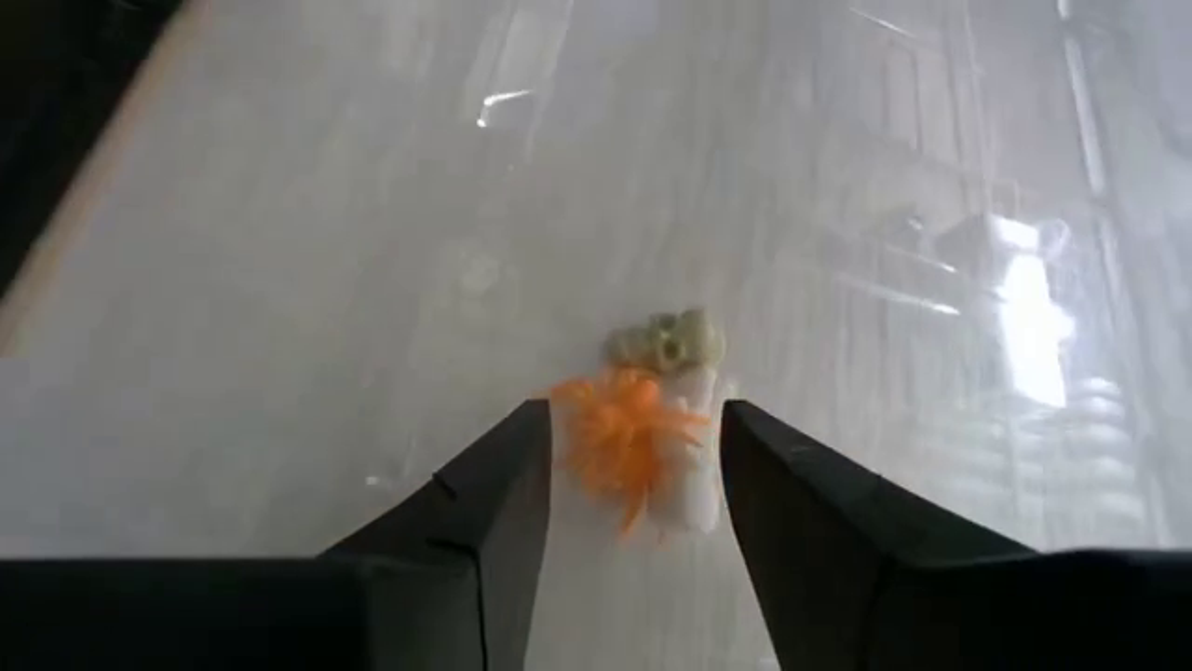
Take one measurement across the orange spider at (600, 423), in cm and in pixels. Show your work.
Physical size ≈ 2.9 cm
Opposite edges: (556, 388), (665, 475)
Size in the image = √((665 − 556)² + (475 − 388)²) = 139 px
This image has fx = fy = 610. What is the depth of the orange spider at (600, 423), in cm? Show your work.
Distance = focal length × physical size ÷ size in the image = 610 × 2.9 ÷ 139 = 12.7 cm
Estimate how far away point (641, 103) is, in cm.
16.7
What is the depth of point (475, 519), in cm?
6.5
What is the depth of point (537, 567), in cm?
9.3
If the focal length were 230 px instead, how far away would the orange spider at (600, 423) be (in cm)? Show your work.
Distance = focal length × physical size ÷ size in the image = 230 × 2.9 ÷ 139 = 4.8 cm
